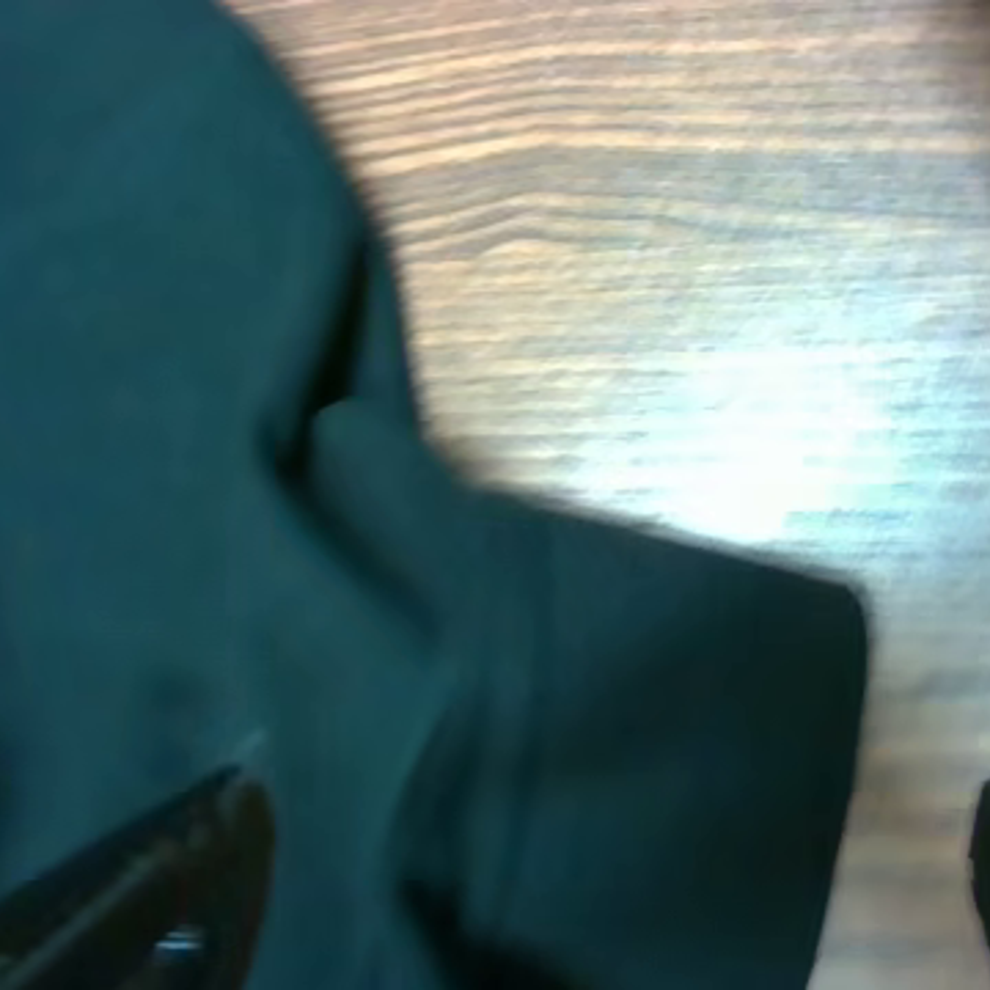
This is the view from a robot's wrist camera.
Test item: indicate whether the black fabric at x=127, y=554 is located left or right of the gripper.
left

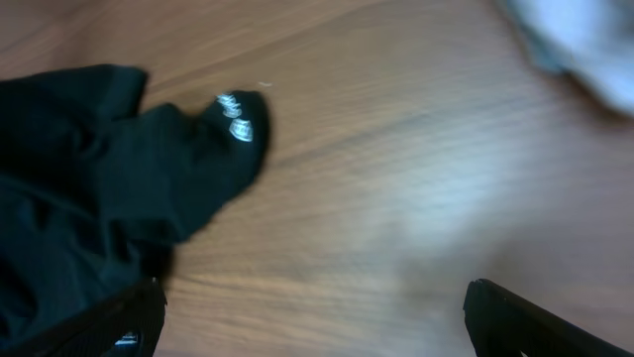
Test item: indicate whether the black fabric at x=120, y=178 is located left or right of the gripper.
left

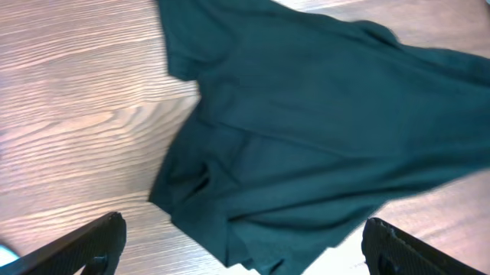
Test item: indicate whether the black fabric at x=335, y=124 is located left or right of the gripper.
right

